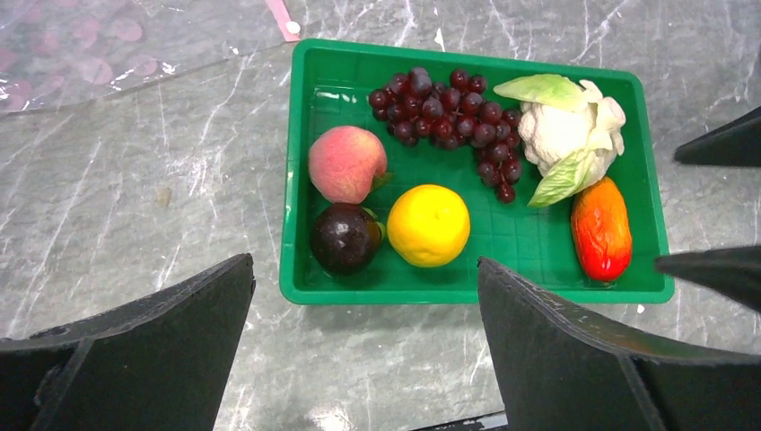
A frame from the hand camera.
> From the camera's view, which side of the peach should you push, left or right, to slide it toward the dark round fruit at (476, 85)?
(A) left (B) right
(A)
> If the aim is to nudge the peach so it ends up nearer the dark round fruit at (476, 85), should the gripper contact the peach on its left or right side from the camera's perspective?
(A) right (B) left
(B)
